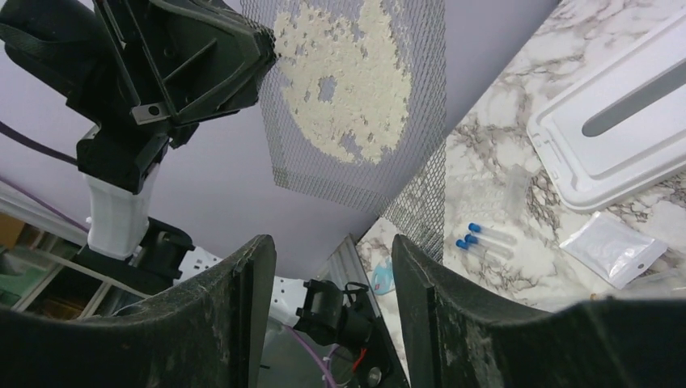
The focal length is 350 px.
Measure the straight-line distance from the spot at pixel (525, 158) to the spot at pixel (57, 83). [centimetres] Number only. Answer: 57.3
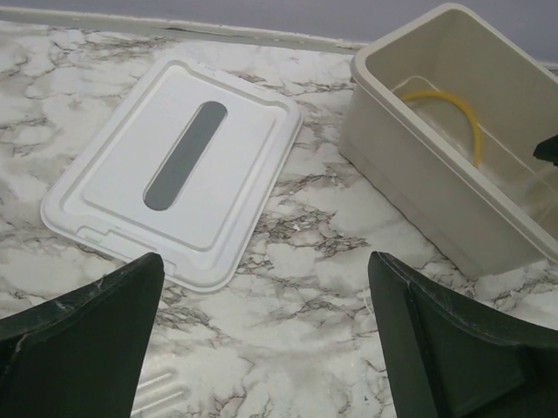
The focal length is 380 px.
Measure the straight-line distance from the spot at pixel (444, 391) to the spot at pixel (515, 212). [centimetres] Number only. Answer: 30.5
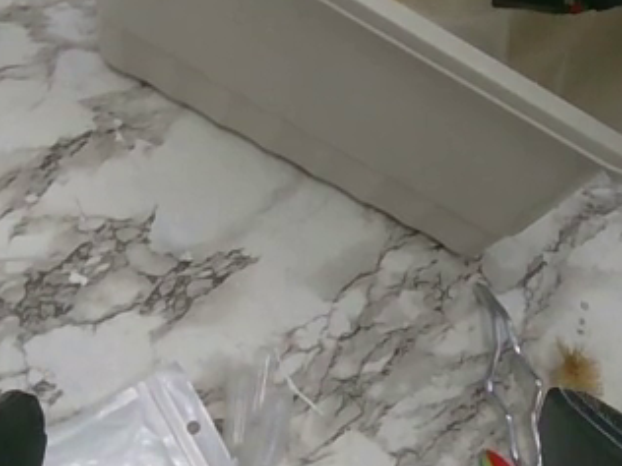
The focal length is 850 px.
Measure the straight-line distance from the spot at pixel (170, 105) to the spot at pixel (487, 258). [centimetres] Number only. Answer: 20.2
